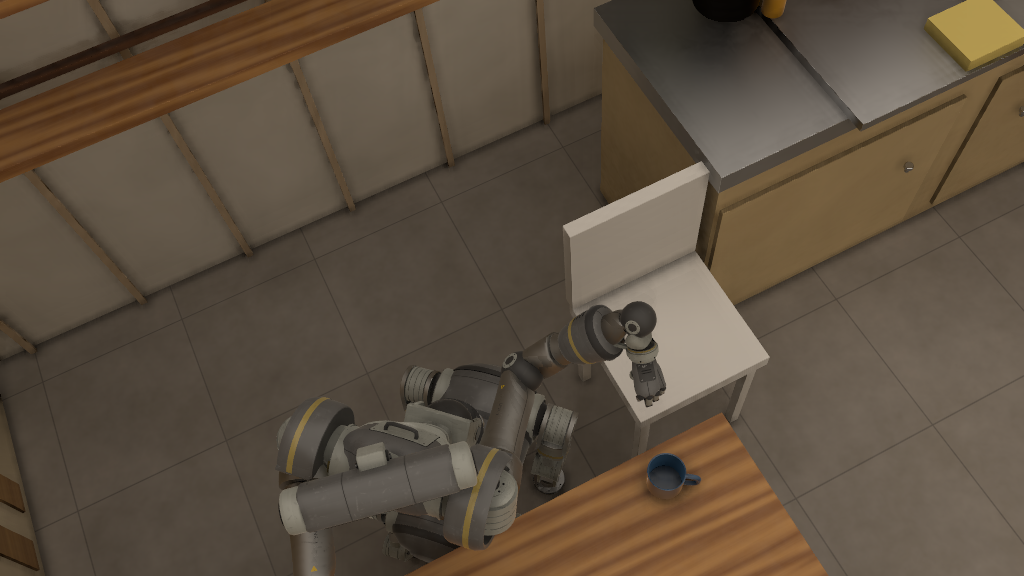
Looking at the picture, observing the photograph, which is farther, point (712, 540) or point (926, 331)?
point (926, 331)

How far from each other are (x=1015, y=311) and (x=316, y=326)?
2.32m

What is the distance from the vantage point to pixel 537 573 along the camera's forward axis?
2.11 metres

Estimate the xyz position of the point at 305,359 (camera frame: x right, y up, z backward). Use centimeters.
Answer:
(-69.5, -24.1, -322.7)

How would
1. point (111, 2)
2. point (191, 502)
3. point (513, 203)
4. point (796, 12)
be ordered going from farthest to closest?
1. point (513, 203)
2. point (191, 502)
3. point (796, 12)
4. point (111, 2)

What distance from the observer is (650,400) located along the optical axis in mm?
1970

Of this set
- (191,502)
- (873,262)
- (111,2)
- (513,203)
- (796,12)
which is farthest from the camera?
(513,203)

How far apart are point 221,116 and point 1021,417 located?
2.61 metres

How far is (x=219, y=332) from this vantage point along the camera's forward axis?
129.91 inches

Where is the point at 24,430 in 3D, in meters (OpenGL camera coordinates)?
(-1.616, -0.472, -3.177)

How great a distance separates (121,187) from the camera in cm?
292.0

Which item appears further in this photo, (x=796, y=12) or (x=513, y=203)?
(x=513, y=203)

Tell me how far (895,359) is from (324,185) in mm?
1996

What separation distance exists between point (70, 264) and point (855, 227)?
8.322 feet

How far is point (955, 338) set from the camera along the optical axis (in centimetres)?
309.5

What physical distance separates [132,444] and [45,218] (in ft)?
2.55

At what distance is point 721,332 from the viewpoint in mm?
2629

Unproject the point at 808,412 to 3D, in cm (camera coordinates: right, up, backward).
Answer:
(93.2, -39.1, -301.3)

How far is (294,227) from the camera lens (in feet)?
11.37

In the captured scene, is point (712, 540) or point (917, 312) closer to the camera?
point (712, 540)

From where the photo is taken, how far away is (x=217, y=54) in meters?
2.27

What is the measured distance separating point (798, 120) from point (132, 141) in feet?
6.14

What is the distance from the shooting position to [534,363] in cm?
204.3
